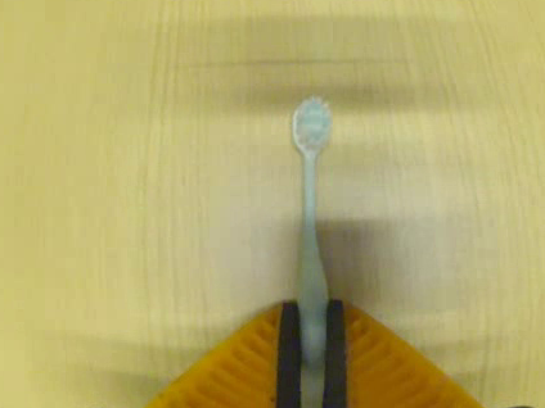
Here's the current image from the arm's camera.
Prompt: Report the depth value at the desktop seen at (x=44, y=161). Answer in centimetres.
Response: 17.4

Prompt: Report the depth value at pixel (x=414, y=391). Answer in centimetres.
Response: 9.5

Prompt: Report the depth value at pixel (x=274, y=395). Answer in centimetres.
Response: 9.8

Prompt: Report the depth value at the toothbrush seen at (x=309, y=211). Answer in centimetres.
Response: 15.9

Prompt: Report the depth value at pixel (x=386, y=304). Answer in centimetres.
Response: 15.5

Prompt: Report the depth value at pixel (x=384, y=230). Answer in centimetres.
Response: 15.7

